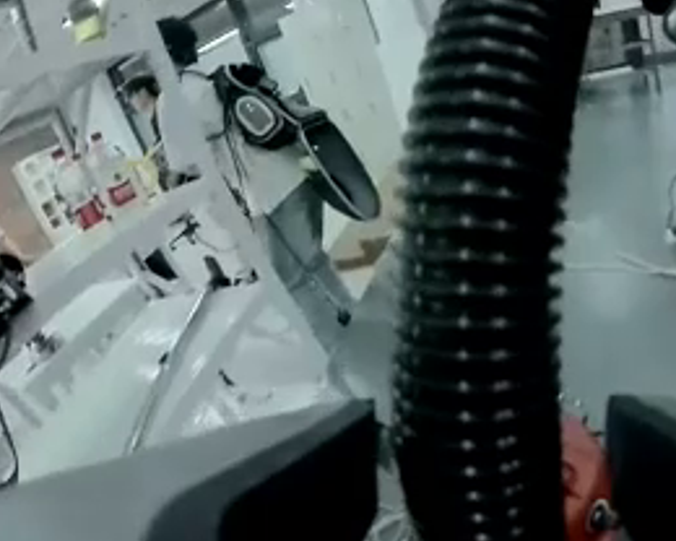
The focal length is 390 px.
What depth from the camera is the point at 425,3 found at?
3.281m

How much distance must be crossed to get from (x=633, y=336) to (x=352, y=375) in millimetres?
892

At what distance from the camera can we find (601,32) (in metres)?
2.761

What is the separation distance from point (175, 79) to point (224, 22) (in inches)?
181.28

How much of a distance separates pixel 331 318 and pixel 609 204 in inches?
50.49

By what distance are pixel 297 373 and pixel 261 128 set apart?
968 mm

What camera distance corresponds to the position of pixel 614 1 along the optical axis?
6.836ft

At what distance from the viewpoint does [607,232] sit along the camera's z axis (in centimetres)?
126.4

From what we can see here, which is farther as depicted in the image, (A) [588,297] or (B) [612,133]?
(B) [612,133]

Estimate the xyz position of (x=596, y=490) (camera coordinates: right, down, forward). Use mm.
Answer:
(267, 268, 362)

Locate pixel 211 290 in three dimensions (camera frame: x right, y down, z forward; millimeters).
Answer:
(-427, 70, 1408)

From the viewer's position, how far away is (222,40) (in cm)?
481.0

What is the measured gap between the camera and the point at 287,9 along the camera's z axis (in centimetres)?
425.5

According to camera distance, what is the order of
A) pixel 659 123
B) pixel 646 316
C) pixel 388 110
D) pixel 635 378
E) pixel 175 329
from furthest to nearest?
pixel 388 110, pixel 659 123, pixel 175 329, pixel 646 316, pixel 635 378

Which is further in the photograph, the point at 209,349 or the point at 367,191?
the point at 367,191

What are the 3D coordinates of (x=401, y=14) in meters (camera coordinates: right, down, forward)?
(0.450, -2.375, 3.190)

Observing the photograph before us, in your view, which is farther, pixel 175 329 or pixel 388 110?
pixel 388 110

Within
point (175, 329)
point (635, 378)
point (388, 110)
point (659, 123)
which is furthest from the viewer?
point (388, 110)

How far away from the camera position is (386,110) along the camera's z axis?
3.737 metres

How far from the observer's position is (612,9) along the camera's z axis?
81.17 inches

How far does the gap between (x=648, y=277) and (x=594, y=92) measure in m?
2.757

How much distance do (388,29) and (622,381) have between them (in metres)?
3.608

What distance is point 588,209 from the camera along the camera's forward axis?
1439 millimetres
